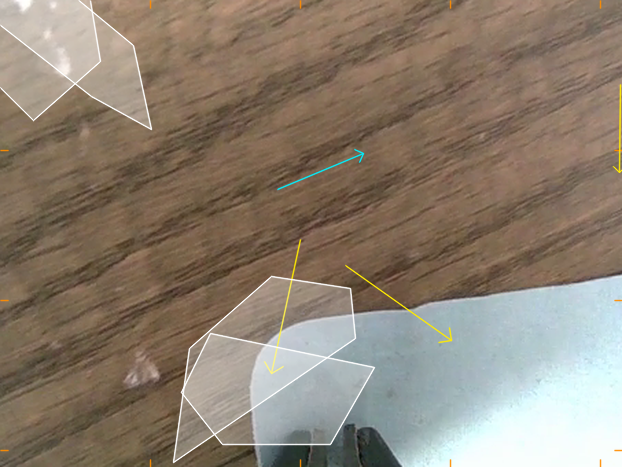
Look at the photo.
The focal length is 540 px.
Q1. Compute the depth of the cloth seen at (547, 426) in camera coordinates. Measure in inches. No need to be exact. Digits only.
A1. 4

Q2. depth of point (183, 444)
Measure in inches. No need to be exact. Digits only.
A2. 4

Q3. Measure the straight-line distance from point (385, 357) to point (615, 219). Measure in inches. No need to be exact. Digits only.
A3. 2

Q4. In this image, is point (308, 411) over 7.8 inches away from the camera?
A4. No.

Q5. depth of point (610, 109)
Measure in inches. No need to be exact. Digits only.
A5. 4

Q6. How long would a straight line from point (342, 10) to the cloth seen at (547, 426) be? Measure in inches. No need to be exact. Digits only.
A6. 3

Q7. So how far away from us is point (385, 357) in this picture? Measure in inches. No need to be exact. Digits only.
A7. 4

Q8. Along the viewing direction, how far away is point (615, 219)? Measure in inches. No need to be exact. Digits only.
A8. 4

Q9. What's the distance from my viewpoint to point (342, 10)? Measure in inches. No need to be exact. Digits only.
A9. 3

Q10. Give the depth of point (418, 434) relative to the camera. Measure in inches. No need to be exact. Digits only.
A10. 4

